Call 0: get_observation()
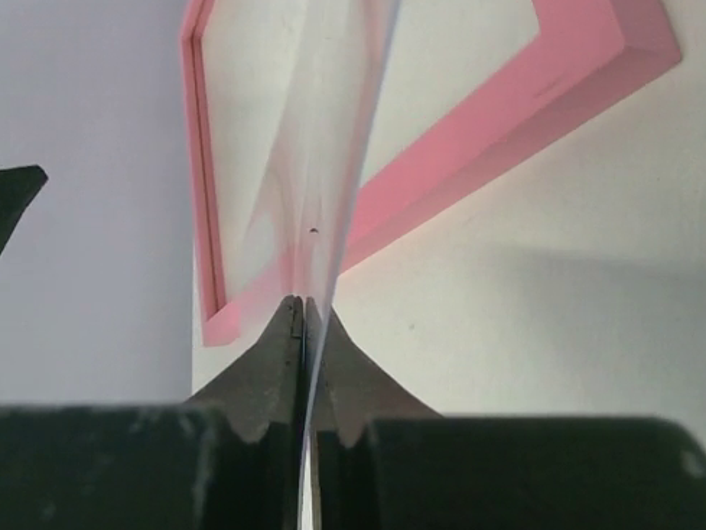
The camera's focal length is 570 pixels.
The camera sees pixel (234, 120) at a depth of 47.7 cm.
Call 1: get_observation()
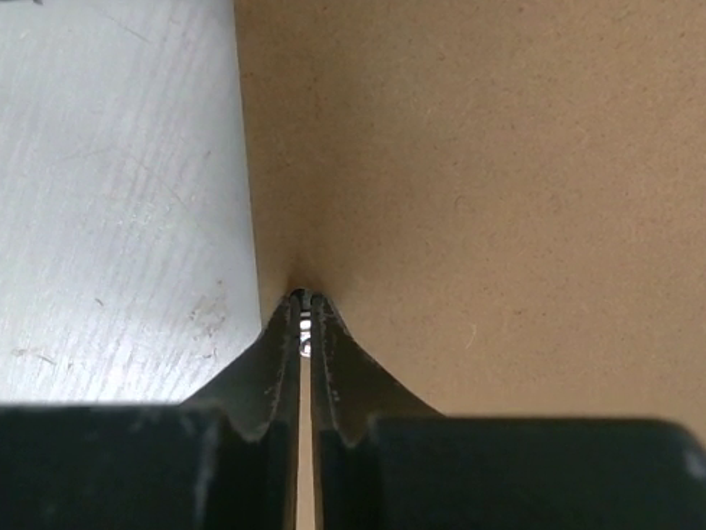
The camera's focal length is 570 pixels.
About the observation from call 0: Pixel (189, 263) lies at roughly 69.9 cm from the camera.
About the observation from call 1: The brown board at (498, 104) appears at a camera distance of 14.1 cm.
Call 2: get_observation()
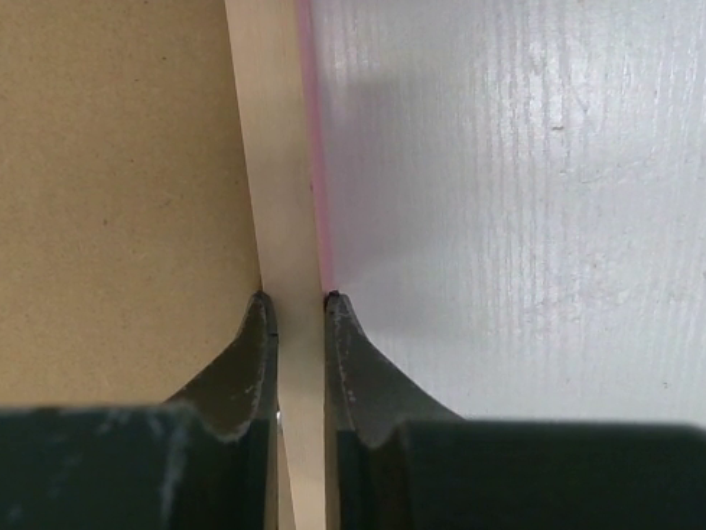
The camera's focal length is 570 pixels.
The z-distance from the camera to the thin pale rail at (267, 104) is 13.3 cm.
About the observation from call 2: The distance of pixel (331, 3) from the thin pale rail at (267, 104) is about 2.8 cm.
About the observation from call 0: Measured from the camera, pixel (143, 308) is 68.0 cm away.
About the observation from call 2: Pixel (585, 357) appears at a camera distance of 15.9 cm.
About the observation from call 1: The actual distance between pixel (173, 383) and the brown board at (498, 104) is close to 11.8 cm.
